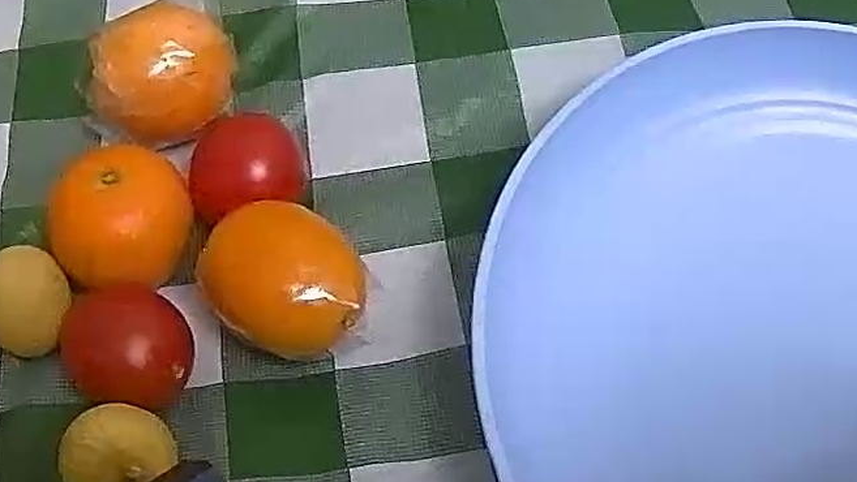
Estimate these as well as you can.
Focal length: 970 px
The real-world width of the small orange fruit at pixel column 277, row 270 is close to 0.040 m.
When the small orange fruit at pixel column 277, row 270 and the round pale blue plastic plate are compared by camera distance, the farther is the round pale blue plastic plate.
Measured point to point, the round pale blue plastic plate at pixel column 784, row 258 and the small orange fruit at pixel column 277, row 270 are 0.130 m apart.
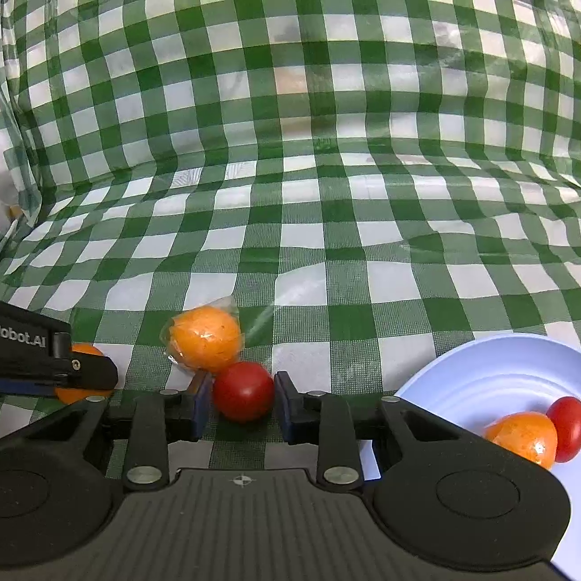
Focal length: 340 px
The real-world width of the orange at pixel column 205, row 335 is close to 0.038 m.
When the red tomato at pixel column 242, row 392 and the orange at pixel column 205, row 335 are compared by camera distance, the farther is the orange.
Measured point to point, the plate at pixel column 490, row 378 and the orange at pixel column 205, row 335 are 0.154 m apart.
